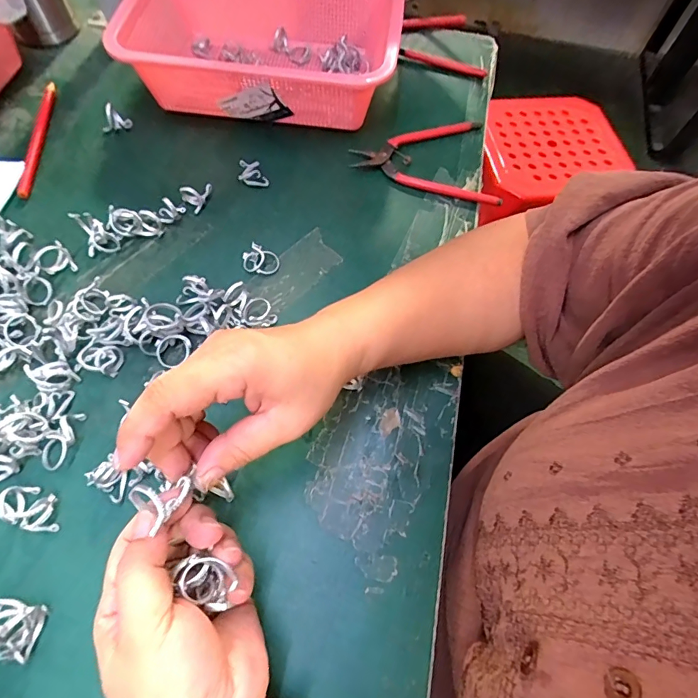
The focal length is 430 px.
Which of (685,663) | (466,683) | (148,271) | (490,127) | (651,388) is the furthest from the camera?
(490,127)

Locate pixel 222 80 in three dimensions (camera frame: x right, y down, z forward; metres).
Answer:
(-0.116, -0.247, 0.394)

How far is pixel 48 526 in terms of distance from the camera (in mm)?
272

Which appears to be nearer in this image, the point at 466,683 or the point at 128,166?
the point at 466,683

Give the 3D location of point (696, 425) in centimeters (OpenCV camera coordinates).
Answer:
(15.0, 3.3, 18.5)

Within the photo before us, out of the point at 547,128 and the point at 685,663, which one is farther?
the point at 547,128

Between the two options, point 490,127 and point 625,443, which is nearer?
point 625,443

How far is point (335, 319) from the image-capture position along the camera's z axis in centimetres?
25.4

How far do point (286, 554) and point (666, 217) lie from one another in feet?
0.97

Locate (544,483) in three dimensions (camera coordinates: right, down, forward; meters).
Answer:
(0.106, 0.073, 0.232)

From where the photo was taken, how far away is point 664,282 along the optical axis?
0.698 feet

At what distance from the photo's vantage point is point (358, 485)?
0.29 metres

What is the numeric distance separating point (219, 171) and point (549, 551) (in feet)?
1.32

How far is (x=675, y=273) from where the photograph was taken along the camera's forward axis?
0.682 ft

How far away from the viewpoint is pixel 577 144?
85.4 cm

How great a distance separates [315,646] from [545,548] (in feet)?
0.47

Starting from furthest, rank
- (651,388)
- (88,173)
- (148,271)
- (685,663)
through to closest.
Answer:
(88,173)
(148,271)
(651,388)
(685,663)

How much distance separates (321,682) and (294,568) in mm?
61

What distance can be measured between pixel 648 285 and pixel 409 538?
20.2 cm

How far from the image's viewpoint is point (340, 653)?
9.80 inches

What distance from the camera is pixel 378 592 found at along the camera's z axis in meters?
0.26

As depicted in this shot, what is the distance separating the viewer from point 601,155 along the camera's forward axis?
0.84m

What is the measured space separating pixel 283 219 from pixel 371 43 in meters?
0.25
